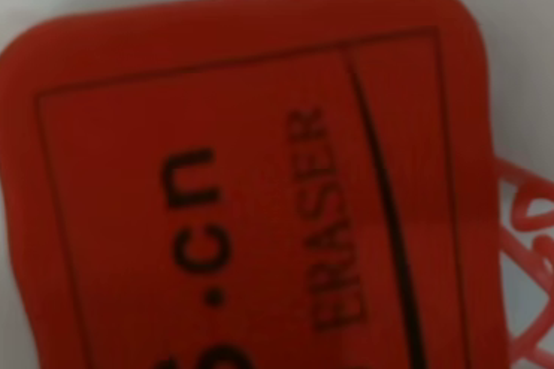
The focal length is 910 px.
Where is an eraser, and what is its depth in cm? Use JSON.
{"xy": [248, 286], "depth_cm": 10.6}
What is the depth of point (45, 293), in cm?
10.3
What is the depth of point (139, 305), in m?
0.10
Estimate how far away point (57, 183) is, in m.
0.10
